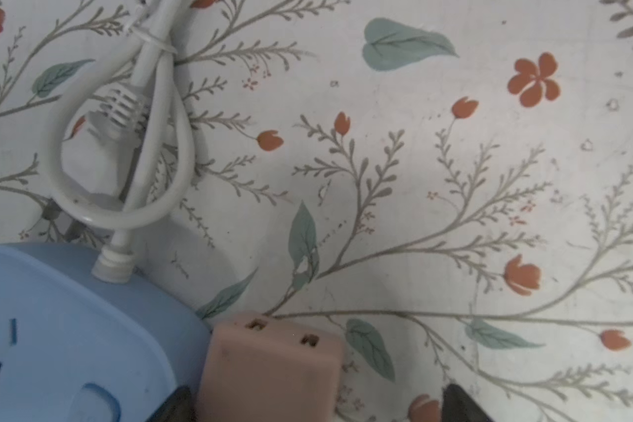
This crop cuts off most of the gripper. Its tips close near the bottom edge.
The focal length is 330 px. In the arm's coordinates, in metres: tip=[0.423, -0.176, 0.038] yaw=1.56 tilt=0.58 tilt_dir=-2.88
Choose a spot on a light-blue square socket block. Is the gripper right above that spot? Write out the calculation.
Light-blue square socket block: at (55, 356)
Where the gripper would land: (314, 407)
Gap right in the image ≈ -0.080 m
Gap up in the image ≈ 0.012 m
Image right, in the arm's axes = (cos(yaw), sin(yaw)) = (cos(1.56), sin(1.56)) = (0.011, 1.000)
Image up, in the arm's axes = (-sin(yaw), cos(yaw)) = (-1.000, 0.011)
Move = gap right × image right + gap up × image up = -0.080 × (0.011, 1.000) + 0.012 × (-1.000, 0.011) = (-0.013, -0.080) m
Target = tip + move = (0.423, -0.176) + (-0.013, -0.080) = (0.410, -0.256) m
Distance to move = √((-0.013)² + (-0.080)²) = 0.081 m
Lined up (within 0.02 m)? 0.081 ≥ 0.02, so no
